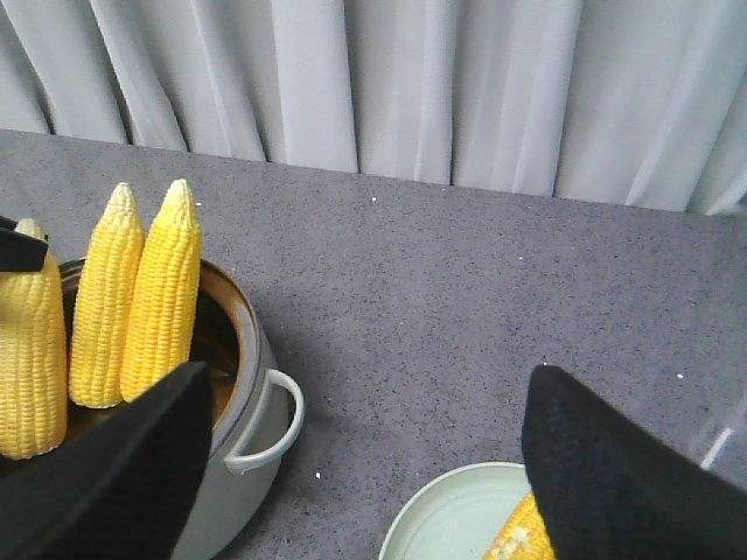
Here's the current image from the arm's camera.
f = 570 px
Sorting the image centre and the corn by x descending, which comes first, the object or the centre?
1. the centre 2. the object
1

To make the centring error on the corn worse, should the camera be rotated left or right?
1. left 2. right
2

